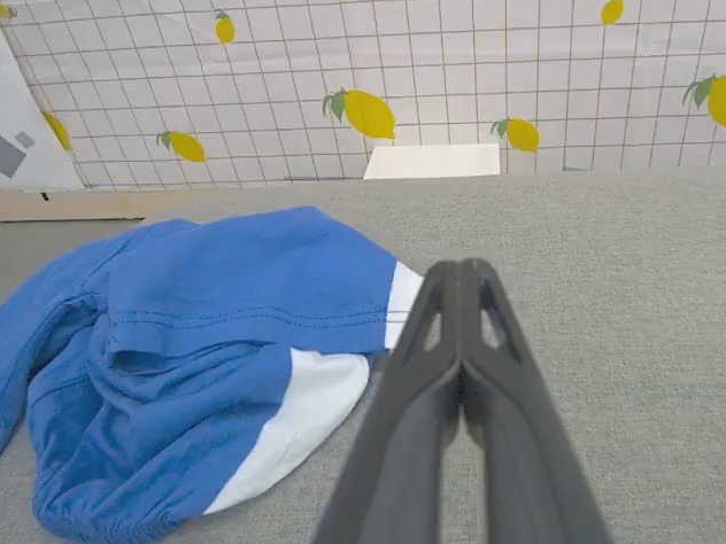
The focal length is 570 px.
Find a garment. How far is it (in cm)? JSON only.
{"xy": [187, 363], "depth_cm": 26.5}
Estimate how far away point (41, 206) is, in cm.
112.2
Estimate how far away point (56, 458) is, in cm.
25.3
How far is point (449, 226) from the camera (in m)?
0.401
